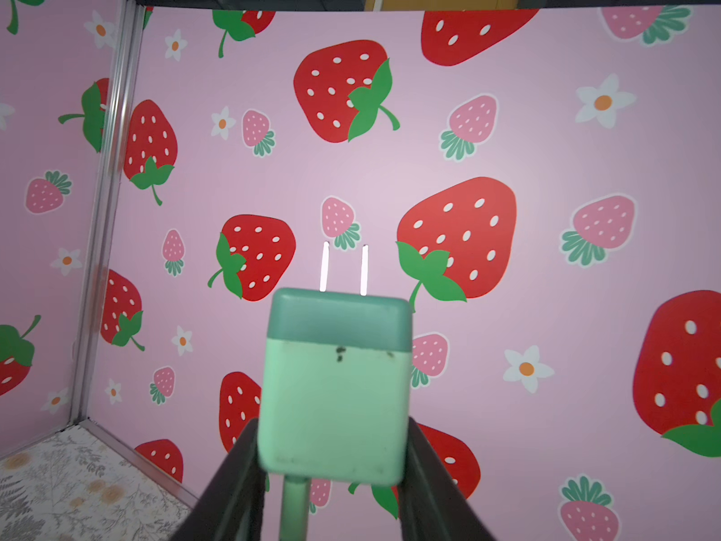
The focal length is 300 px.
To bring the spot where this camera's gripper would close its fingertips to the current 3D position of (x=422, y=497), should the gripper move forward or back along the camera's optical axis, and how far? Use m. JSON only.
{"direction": "back", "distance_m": 0.023}

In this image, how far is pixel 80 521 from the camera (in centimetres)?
51.3

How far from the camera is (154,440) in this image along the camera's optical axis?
68.2cm

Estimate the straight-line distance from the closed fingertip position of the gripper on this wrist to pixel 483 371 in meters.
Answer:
0.449

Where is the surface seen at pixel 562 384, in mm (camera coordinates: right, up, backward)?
(281, -149, -459)

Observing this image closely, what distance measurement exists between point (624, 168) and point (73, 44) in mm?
978

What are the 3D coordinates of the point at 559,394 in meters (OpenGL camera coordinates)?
(0.278, -0.164, -0.462)

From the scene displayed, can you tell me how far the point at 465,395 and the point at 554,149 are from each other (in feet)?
1.182

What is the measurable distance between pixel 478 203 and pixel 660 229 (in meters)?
0.213

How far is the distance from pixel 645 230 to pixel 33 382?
1.172m

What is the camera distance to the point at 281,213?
0.571 meters

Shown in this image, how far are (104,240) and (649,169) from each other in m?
1.026

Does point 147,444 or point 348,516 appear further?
point 147,444

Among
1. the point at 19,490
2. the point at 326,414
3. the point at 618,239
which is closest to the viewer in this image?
the point at 326,414

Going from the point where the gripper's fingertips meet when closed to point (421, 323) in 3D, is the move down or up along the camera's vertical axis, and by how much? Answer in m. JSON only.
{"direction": "down", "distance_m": 0.033}

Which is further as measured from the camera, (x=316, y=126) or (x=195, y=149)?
(x=195, y=149)

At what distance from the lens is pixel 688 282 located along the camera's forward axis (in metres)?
0.416

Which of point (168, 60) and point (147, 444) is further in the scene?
point (147, 444)

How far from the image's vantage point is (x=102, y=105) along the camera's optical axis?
0.626 m

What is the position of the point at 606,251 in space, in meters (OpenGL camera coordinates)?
(0.324, 0.025, -0.437)

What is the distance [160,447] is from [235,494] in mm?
834

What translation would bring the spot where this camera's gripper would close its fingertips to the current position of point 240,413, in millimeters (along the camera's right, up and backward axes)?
(-242, -229, -521)

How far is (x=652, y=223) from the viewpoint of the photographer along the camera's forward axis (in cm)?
42.2

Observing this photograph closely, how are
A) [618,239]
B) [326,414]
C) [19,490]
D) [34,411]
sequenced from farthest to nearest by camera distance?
[34,411] > [19,490] > [618,239] > [326,414]

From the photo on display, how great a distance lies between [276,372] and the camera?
8.0cm

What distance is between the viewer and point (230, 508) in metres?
0.062

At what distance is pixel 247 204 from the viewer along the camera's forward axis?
0.592 metres
